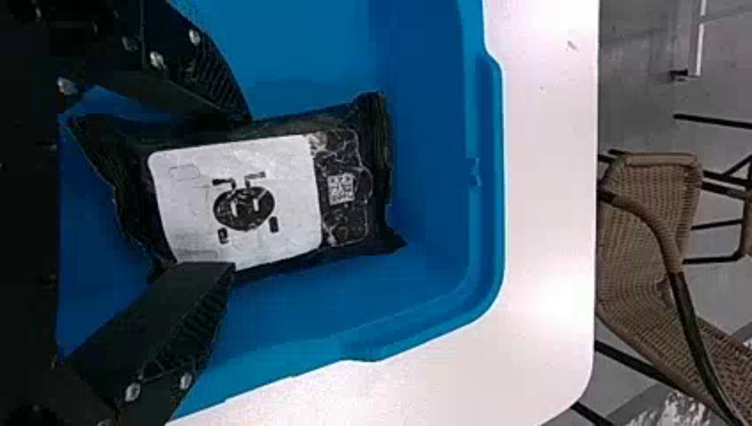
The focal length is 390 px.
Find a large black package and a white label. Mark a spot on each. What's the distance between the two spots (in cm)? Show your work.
Large black package: pixel (259, 196), depth ≈ 16.9 cm
White label: pixel (236, 187), depth ≈ 16.3 cm
Difference across the image ≈ 0.9 cm
Depth difference = 16.9 − 16.3 = 0.6 cm
Total distance = √(difference across the image² + depth difference²) = √(0.9² + 0.6²) = 1.1 cm
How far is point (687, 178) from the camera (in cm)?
102.6
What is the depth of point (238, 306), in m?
0.17
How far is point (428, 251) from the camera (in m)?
0.21
